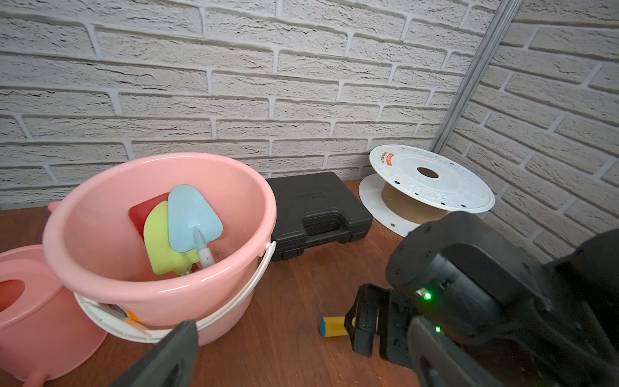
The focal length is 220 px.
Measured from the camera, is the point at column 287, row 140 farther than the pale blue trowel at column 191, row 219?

Yes.

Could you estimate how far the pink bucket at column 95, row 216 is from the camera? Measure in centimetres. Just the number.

24.5

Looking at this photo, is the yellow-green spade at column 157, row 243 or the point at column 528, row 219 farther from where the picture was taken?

point at column 528, row 219

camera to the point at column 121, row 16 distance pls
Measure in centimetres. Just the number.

35.9

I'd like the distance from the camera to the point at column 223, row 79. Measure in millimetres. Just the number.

461

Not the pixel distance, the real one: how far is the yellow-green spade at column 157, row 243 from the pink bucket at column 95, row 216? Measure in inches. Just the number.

2.8

